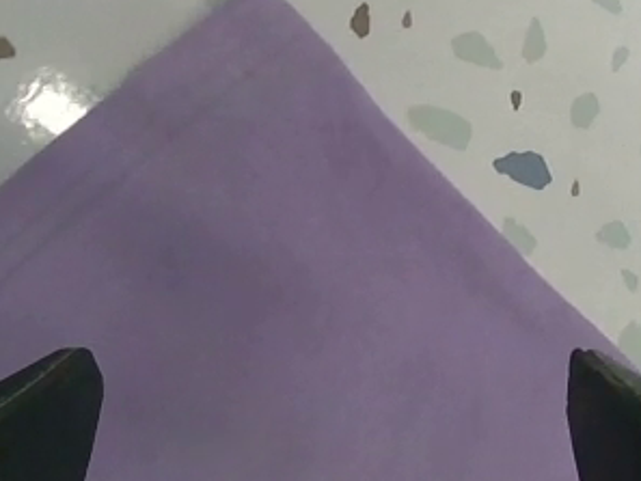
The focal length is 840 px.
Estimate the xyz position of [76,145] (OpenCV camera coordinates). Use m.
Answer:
(-0.066, -0.026, 0.234)

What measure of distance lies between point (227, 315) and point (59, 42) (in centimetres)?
8.8

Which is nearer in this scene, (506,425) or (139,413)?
(139,413)

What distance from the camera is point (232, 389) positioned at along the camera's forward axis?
24.4 cm

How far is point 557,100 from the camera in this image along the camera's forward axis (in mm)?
263

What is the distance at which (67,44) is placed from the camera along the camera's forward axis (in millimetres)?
233

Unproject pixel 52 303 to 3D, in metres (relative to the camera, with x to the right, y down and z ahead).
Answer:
(-0.072, 0.017, 0.233)

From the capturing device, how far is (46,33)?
232 millimetres

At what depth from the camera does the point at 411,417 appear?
25.5 centimetres

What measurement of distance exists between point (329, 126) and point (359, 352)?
6.8 centimetres

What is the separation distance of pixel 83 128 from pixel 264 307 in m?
0.071

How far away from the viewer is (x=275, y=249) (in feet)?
0.806

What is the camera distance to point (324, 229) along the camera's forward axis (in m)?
0.248

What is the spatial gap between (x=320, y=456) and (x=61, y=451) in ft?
0.416

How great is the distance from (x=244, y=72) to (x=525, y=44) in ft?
0.291

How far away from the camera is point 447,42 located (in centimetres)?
25.5

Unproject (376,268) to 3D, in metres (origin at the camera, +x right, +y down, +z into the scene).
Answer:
(0.017, 0.008, 0.252)

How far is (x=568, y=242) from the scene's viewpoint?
0.264m

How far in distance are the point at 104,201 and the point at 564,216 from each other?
14.0 cm
